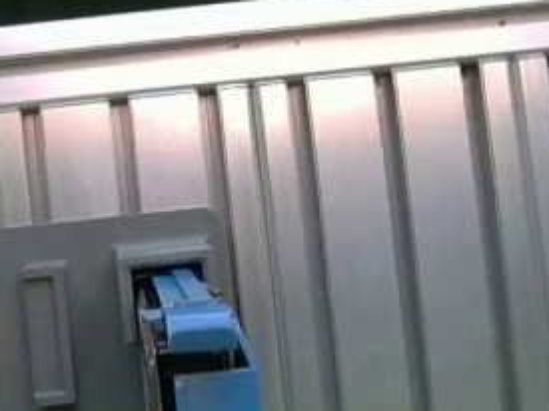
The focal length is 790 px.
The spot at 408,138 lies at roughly 36.6 centimeters from the camera.
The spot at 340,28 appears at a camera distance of 36.1 centimeters.
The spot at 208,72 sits 35.0 centimeters from the camera.
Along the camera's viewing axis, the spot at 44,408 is 33.0 centimeters out.
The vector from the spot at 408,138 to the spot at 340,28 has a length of 5.8 centimeters.
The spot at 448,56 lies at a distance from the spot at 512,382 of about 14.7 centimeters.
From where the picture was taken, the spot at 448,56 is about 36.8 centimeters away.
